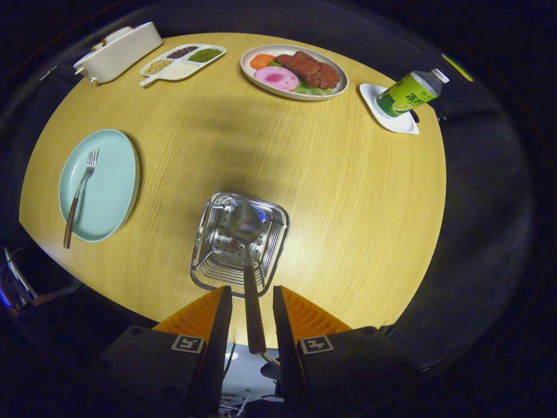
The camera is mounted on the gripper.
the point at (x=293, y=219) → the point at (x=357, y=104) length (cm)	27.9
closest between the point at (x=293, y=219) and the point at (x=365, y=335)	point at (x=365, y=335)
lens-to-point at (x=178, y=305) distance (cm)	22.3
